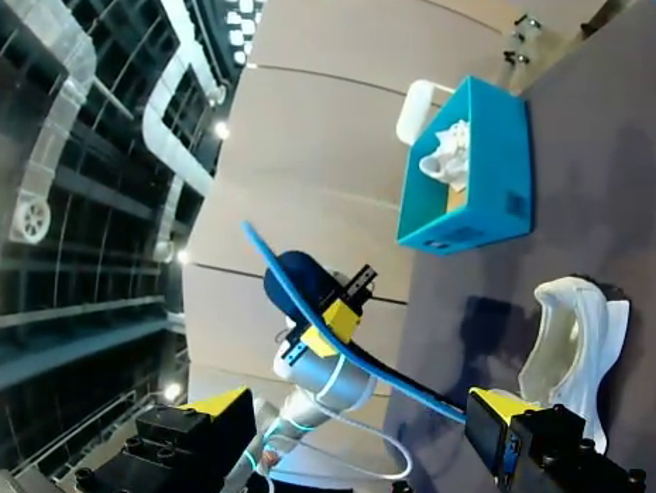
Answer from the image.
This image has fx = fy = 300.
Need the closer of pixel (495,109) and pixel (150,359) to the camera. Format: JSON
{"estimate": "pixel (495,109)"}
Depth estimate for pixel (555,235), please. (in feet) Format: JSON
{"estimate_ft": 1.2}
Checking: how far is pixel (543,67) from my camera right now, in feet? Format: JSON
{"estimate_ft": 4.2}
Compute the depth of pixel (151,140) in camera coordinates. (in feet) Format: JSON
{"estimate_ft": 14.6}
Measure the straight-line distance from pixel (555,235) to pixel (543,67). (in feet) Format: JSON
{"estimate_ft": 6.0}
